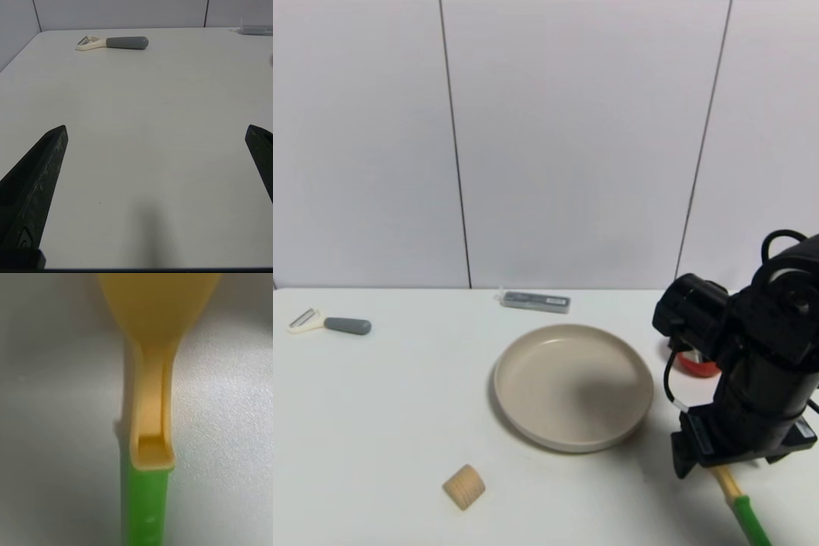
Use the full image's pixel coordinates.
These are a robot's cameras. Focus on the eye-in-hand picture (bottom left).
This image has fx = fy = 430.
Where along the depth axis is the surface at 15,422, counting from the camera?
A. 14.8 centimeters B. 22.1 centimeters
A
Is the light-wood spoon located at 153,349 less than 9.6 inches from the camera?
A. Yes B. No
A
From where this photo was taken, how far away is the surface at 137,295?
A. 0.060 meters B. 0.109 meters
B
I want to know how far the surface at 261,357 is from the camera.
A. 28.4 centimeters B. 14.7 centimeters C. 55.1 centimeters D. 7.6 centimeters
B
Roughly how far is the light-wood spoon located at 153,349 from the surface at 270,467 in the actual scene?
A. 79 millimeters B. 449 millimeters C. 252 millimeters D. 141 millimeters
A
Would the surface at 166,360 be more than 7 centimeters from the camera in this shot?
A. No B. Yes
B
